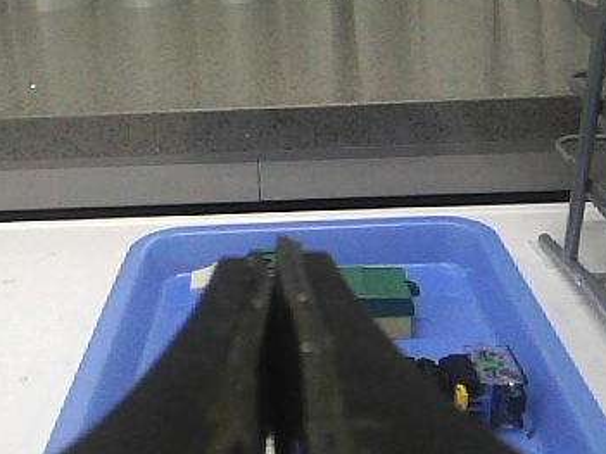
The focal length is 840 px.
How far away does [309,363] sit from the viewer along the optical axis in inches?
3.52

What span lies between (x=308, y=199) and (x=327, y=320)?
26.05 inches

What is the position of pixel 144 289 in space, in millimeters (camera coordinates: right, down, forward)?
(-109, 42, 588)

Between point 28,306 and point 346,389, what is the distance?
570 millimetres

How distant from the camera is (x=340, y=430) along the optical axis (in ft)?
0.25

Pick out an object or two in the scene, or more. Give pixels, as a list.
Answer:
- blue tray (163,337)

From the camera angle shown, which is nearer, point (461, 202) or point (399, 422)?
point (399, 422)

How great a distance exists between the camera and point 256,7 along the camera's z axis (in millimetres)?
1177

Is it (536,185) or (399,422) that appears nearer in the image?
(399,422)

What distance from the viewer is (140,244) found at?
0.63m

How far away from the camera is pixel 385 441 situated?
0.244 ft

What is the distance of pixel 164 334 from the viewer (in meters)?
0.57

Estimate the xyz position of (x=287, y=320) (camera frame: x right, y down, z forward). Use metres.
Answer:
(-0.002, 0.011, 0.108)

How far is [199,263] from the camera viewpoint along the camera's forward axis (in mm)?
641

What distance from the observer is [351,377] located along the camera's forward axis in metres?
0.09

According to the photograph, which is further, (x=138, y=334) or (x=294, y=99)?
(x=294, y=99)

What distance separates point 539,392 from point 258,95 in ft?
1.26

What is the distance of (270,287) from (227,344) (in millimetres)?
20
